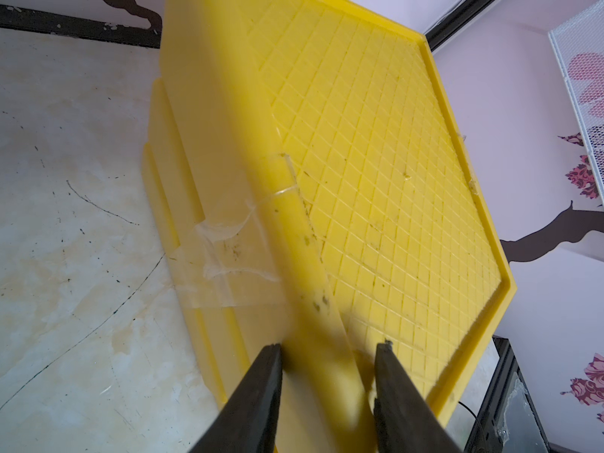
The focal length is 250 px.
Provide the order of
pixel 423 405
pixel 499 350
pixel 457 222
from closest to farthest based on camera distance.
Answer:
pixel 423 405, pixel 457 222, pixel 499 350

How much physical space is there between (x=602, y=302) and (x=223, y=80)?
810mm

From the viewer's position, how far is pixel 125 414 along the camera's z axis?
22.4cm

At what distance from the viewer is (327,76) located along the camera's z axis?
0.430 feet

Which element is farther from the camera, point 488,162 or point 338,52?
point 488,162

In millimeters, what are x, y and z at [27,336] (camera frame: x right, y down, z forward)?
(-198, 75, 205)

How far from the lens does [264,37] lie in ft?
0.36

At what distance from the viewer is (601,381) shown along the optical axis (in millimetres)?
533

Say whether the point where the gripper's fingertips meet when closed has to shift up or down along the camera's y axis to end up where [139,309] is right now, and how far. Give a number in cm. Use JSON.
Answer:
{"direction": "down", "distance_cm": 2.2}

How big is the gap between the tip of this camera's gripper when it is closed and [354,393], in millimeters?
21

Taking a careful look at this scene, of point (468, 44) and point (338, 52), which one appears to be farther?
point (468, 44)

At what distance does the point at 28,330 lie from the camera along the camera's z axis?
206mm

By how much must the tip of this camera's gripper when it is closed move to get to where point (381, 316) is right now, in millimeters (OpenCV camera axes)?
(29, -9, 19)

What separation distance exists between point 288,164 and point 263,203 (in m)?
0.02

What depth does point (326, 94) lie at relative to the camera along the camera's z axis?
0.418 feet

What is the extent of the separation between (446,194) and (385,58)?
10.3cm

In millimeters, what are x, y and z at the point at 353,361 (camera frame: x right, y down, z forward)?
(17, 40, 81)

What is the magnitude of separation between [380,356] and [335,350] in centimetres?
1.9

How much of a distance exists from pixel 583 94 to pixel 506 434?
2.174ft

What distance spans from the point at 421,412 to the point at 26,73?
0.36 meters

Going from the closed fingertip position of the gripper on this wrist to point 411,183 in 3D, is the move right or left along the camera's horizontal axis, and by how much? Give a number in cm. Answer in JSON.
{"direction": "right", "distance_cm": 6.1}

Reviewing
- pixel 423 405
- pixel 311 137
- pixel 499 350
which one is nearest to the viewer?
pixel 423 405

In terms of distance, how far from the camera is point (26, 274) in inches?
8.30

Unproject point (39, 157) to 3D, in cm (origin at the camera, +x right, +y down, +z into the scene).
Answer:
(-21.7, -5.4, 22.7)

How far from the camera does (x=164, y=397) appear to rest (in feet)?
0.79

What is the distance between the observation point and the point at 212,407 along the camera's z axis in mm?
257

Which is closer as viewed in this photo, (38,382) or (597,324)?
(38,382)
